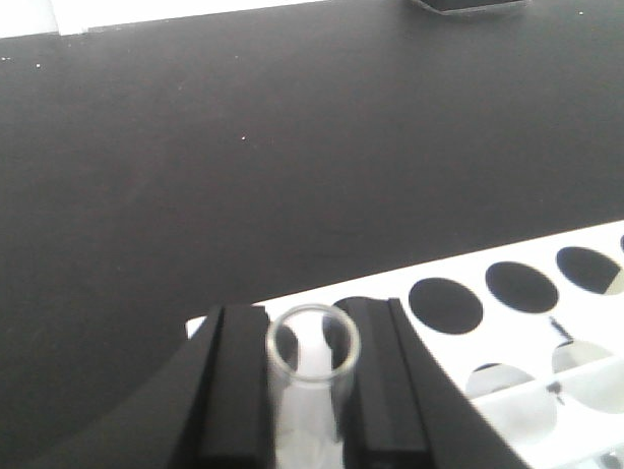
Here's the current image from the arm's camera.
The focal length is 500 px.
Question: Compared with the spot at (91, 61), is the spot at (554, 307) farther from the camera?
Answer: no

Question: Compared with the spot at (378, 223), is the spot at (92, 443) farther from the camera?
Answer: no

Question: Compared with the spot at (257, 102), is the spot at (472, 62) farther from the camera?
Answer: yes

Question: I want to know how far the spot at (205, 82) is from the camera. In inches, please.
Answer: Looks like 19.7 in.

